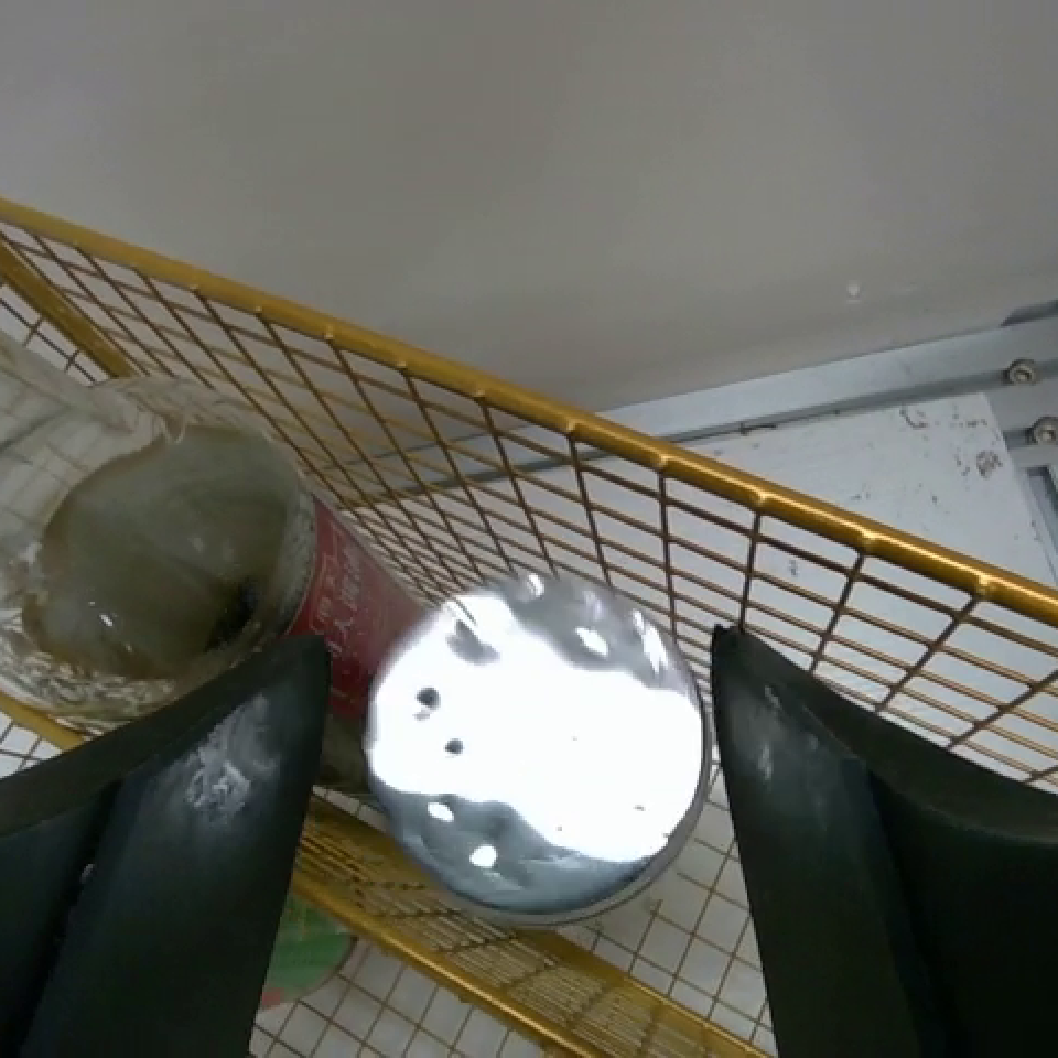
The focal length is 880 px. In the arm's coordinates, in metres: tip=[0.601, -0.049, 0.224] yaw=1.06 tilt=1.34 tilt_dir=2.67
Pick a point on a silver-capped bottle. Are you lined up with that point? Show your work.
Silver-capped bottle: pixel (541, 748)
Spot straight below the gripper: (519, 650)
Error right in the picture: about 0.003 m
Error up in the picture: about -0.016 m
Picture right, in the arm's axes = (cos(yaw), sin(yaw)) = (cos(1.06), sin(1.06)) = (0.489, 0.872)
Picture up, in the arm's axes = (-sin(yaw), cos(yaw)) = (-0.872, 0.489)
Move = error right * picture right + error up * picture up = 0.003 * (0.489, 0.872) + (-0.016) * (-0.872, 0.489) = (0.015, -0.005) m
Goal = tip + move = (0.601, -0.049) + (0.015, -0.005) = (0.616, -0.054) m
Distance to move = sqrt(0.015^2 + (-0.005)^2) = 0.016 m
Lined up (within 0.02 m)? 0.016 < 0.02, so yes
